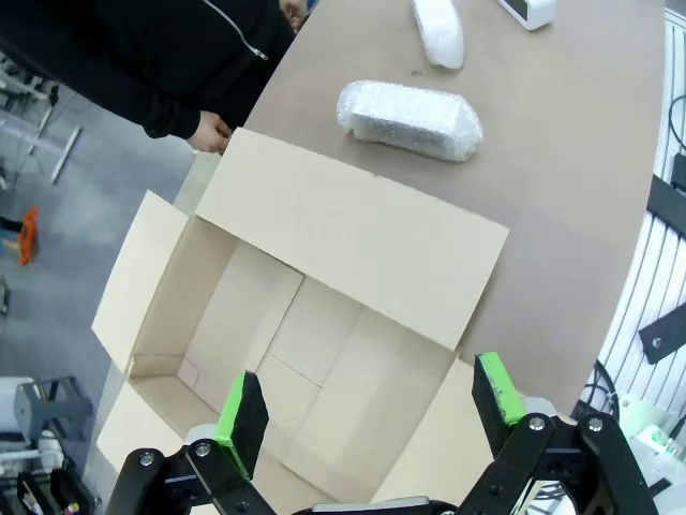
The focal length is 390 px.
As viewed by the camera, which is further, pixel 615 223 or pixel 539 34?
pixel 539 34

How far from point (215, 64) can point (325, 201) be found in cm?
46.8

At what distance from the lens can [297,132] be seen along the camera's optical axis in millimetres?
558

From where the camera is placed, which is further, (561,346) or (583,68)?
(583,68)

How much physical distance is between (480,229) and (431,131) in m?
0.14

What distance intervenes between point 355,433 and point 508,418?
38.4 cm

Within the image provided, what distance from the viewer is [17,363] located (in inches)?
87.84

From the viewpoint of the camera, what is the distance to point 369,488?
422mm

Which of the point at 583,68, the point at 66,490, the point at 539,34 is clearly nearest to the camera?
the point at 583,68

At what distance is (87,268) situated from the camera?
201.4cm

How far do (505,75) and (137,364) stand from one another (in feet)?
2.12

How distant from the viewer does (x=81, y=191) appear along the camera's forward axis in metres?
2.19

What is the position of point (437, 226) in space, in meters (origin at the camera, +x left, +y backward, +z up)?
(-0.088, -0.349, 0.032)

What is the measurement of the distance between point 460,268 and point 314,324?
0.22 meters

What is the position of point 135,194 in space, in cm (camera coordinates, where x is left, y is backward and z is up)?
(116.8, -196.0, 37.9)

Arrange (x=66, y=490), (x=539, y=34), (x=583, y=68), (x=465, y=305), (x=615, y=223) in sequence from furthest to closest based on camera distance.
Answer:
(x=66, y=490)
(x=539, y=34)
(x=583, y=68)
(x=615, y=223)
(x=465, y=305)

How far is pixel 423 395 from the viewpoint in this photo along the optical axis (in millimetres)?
423

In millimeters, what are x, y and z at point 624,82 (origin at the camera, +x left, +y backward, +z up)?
(-396, -398, 252)

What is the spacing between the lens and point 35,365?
211.1 cm

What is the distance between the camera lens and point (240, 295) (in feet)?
1.75

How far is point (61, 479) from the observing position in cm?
166.6

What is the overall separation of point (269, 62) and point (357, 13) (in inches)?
10.26

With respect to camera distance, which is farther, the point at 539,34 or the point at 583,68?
the point at 539,34
